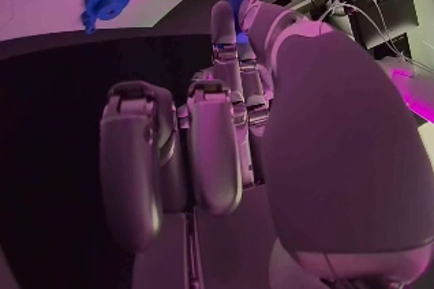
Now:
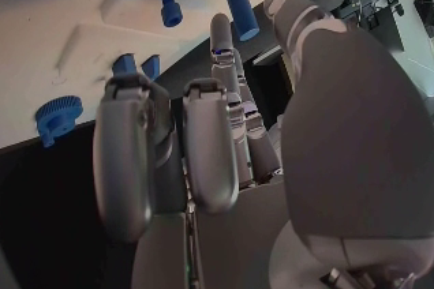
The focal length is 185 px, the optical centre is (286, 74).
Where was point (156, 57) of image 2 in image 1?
out of view
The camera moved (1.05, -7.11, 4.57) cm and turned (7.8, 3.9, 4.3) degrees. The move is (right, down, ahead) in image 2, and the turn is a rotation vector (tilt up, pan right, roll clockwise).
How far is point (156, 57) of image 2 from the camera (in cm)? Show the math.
Same point in image 1: out of view, so can't triangulate
Depth by eye ≈ 16.8 cm
